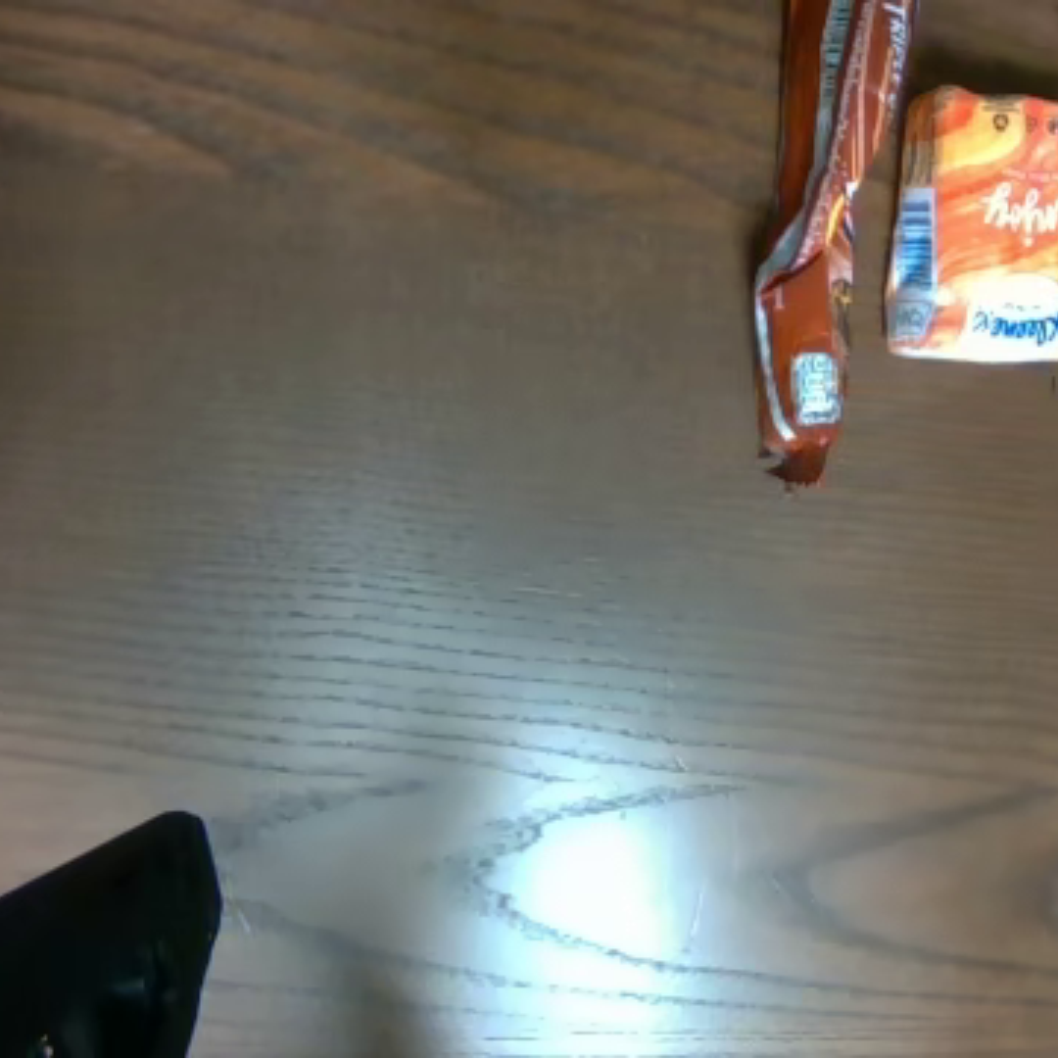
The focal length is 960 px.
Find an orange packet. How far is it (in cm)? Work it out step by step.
Pixel: (997, 148)
Endpoints: (979, 358), (1009, 98)
Size in pixels = √((1009 - 979)² + (358 - 98)²) = 262 px
Physical size ≈ 7.0 cm
Distance from the camera = focal length · physical size / size in pixels = 960 · 7.0 / 262 = 25.6 cm
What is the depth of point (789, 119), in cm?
27.6
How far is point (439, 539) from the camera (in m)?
0.295
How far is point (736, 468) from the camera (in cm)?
30.4
